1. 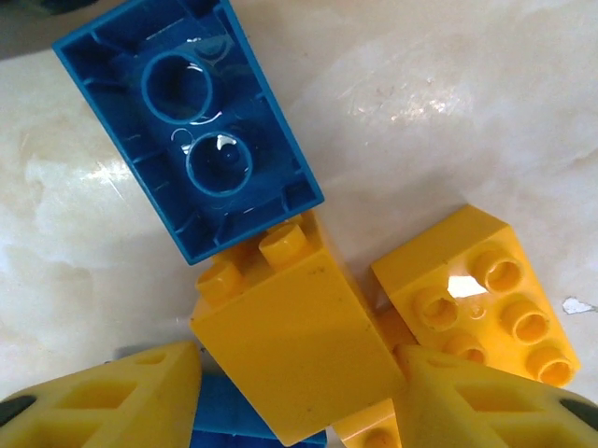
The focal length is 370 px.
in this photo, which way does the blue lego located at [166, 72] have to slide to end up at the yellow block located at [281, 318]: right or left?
right
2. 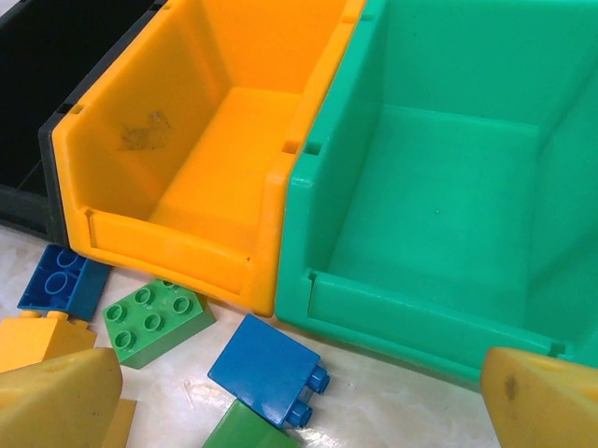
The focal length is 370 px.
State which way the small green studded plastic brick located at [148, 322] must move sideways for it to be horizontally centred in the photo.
right
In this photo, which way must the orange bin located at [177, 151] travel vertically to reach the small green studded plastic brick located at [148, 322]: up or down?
down
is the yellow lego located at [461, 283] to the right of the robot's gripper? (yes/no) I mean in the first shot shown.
yes
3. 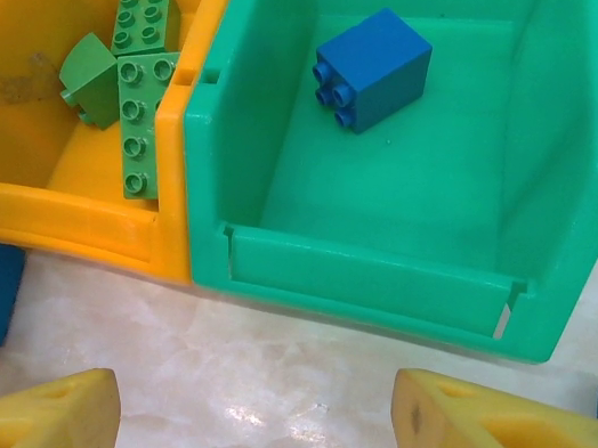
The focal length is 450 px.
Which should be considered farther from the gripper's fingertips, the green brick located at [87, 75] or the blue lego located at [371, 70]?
the green brick
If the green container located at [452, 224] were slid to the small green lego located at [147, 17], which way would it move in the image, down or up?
up
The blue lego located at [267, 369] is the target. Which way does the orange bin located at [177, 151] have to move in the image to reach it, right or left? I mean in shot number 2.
right
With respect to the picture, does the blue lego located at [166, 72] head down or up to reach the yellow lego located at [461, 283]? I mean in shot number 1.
down
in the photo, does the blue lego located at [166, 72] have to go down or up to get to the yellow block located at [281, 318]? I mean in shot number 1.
down
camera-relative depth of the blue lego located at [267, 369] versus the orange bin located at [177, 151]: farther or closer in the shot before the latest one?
closer
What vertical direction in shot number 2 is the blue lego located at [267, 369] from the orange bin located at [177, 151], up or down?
down
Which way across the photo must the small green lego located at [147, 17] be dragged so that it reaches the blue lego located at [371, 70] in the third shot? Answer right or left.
right
